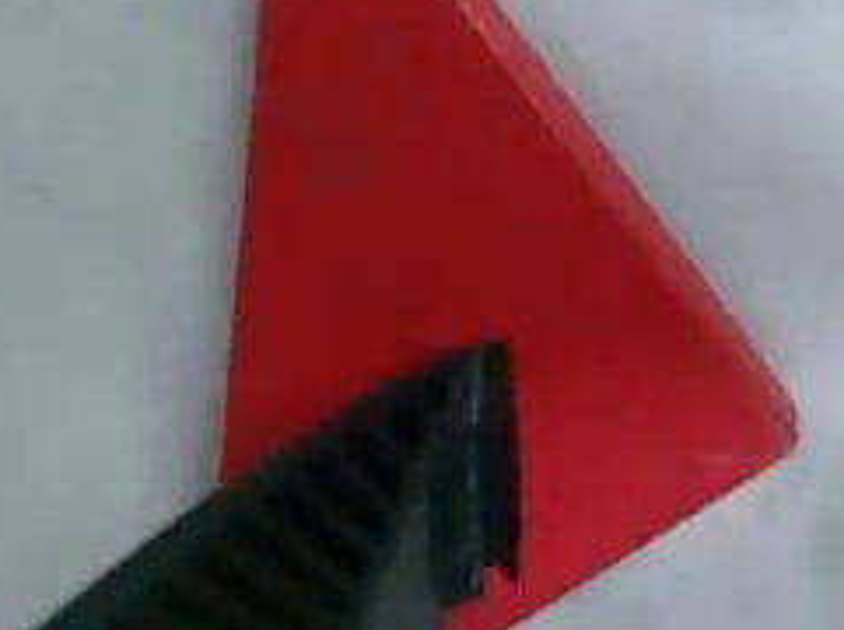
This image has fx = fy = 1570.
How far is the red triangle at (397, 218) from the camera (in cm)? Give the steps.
Physical span ≈ 3.7 cm
Opposite edges: (232, 341), (564, 95)
Apparent span = √((564 − 232)² + (341 − 95)²) = 413 px
Distance from the camera = focal length × physical span / apparent span = 1570 × 3.7 / 413 = 14.1 cm
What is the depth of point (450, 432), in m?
0.118
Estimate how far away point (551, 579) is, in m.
0.139
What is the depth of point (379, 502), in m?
0.109
